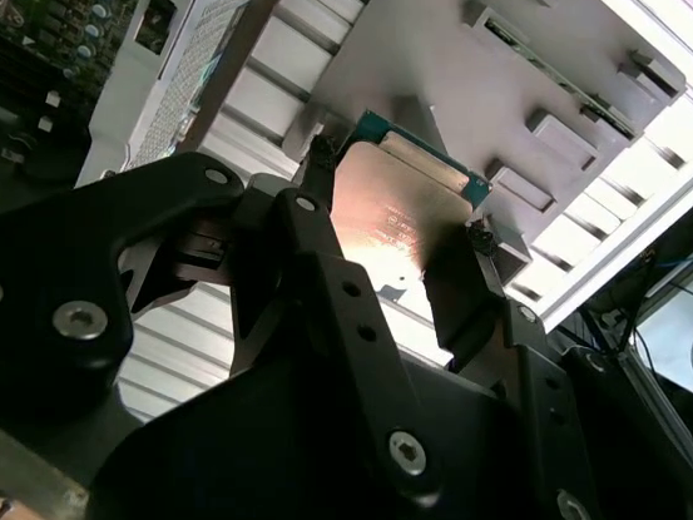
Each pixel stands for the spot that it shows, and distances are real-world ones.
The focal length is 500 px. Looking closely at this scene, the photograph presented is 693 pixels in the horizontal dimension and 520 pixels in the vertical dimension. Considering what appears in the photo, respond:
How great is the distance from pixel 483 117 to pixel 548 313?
0.692 feet

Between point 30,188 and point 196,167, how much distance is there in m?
0.255

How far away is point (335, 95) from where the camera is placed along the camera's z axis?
35.1 cm

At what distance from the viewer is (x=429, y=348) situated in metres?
0.492

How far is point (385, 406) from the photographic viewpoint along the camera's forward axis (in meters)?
0.067

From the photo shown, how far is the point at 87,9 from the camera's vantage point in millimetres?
307

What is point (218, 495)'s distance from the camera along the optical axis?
2.27 inches

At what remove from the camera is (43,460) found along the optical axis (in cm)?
5.7

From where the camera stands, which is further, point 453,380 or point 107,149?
point 107,149

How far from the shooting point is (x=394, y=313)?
47.0cm

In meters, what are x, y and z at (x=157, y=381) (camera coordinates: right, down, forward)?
(-0.199, 0.128, 0.527)

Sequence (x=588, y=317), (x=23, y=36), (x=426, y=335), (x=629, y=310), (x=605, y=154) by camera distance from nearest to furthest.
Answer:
1. (x=23, y=36)
2. (x=605, y=154)
3. (x=426, y=335)
4. (x=588, y=317)
5. (x=629, y=310)

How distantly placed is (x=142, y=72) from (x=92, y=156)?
57mm

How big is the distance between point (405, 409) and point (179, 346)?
0.468 meters

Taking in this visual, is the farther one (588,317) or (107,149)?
(588,317)

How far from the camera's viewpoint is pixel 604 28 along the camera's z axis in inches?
12.66

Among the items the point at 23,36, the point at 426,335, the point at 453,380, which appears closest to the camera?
the point at 453,380

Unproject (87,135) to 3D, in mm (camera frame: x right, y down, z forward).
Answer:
(-184, -88, 350)

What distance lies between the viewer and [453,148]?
37.1 cm

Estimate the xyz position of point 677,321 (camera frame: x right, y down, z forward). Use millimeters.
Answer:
(928, 172, 1374)

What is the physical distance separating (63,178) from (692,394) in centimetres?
186.8

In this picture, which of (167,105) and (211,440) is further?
(167,105)

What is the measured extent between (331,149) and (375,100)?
22.7 centimetres
